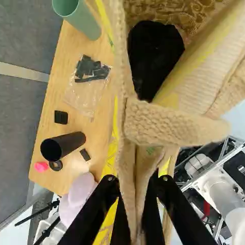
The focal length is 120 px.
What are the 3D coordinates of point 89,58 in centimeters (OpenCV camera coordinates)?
(-13.5, -26.8, 54.5)

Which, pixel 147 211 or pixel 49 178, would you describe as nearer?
pixel 147 211

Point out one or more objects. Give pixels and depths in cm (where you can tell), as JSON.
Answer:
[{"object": "clear pouch", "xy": [83, 99]}, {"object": "green cup", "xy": [79, 18], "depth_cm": 41.3}]

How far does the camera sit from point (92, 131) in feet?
1.94

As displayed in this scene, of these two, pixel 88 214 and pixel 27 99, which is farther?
pixel 27 99

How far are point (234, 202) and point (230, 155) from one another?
22.4 centimetres

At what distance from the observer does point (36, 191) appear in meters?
0.90

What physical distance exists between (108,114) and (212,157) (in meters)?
0.72

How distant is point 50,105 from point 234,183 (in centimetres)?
101.3

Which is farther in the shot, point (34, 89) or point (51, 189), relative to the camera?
point (51, 189)

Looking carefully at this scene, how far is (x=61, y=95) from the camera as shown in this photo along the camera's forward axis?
23.79 inches

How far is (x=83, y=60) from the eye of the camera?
55.2 centimetres

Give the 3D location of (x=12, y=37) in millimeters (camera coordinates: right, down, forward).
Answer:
(-374, -294, 465)

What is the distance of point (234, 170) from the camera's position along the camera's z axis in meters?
0.59

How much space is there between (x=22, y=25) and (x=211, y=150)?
114.7 cm

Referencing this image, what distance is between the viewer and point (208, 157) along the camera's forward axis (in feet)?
2.47

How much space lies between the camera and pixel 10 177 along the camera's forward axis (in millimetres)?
677

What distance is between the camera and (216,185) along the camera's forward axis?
1.929 ft
